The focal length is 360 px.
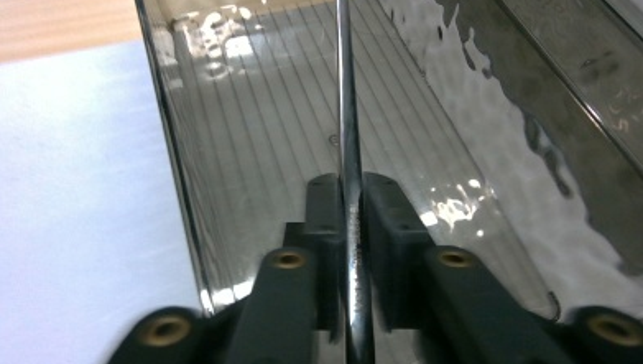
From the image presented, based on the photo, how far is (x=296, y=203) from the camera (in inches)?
7.51

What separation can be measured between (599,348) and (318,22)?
0.243 metres

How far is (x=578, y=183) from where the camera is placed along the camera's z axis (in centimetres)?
14.9

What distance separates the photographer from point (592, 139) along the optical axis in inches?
5.40

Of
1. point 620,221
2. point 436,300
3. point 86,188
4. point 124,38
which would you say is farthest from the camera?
point 124,38

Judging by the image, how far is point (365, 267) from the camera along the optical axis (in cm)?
9.3

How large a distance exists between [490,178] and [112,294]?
20.3 centimetres

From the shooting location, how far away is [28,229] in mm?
175

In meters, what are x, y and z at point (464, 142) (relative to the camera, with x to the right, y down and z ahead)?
(0.085, -0.024, 0.213)

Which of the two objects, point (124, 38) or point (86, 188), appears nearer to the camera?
point (86, 188)

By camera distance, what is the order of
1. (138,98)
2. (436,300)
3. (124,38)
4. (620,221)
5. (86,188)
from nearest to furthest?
(436,300), (620,221), (86,188), (138,98), (124,38)

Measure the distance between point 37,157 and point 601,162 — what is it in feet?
0.877

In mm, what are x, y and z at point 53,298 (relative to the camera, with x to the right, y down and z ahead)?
(-123, 54, 163)

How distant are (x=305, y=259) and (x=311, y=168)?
130mm

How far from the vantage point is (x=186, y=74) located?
22.3 cm

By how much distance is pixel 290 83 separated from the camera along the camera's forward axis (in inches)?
8.84

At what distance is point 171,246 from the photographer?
177 mm

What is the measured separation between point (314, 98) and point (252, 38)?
6.4 cm

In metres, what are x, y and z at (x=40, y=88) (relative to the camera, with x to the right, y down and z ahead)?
(-0.167, -0.056, 0.210)

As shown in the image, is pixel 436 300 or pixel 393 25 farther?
pixel 393 25

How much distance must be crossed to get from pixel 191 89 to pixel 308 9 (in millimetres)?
104

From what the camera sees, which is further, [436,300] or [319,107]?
[319,107]

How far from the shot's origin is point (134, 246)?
0.575 ft
